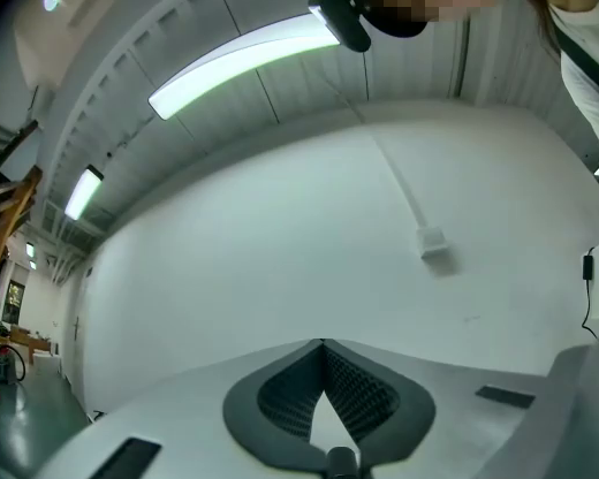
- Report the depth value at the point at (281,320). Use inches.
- Depth: 20.8 in.
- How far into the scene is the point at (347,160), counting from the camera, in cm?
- That's 80.4 cm.
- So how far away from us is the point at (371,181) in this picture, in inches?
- 27.2 in from the camera.
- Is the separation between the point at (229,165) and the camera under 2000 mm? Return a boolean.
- true
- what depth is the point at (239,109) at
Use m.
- It's 1.160 m away.
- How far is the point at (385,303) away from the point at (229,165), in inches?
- The distance is about 49.6 in.
